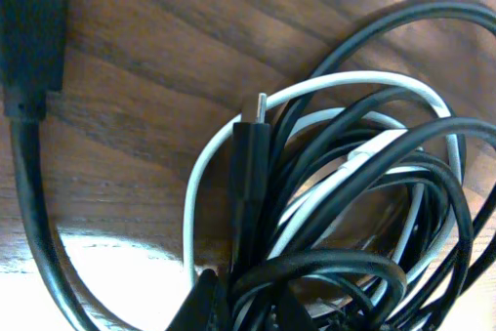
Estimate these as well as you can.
Q: I'd like the distance from the camera to the black USB plug at (252,130). (in centimeters) No need to be exact. Format: JSON
A: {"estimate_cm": 7}
Q: Which way should you move, and how far in each direction, so you point directly at the black USB plug at (252,130) in centimeters? No need to be exact. Format: JSON Count right and down as positive.
A: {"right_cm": 0, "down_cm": -5}
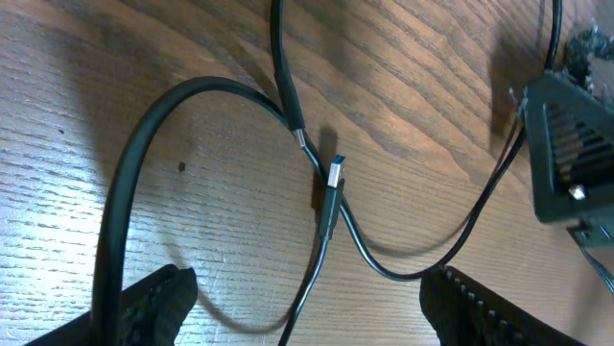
Q: I'd like the distance from the camera to the black USB plug at (333,196). (in centimeters) No need to be exact. Format: JSON
A: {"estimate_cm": 16}
